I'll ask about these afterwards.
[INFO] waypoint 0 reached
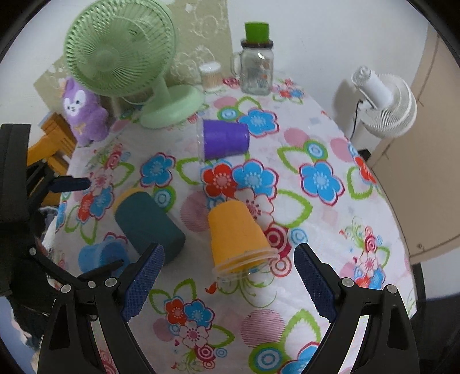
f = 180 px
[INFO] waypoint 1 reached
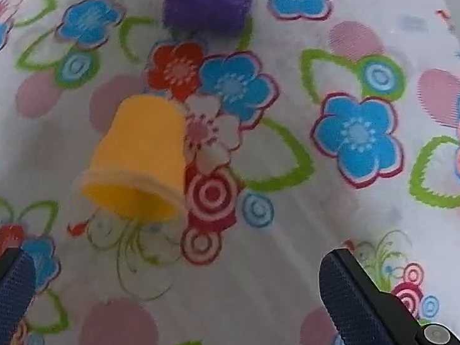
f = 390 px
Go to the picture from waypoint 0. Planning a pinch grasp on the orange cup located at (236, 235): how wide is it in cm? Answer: Side to side, the width of the orange cup located at (236, 235) is about 6.0 centimeters.
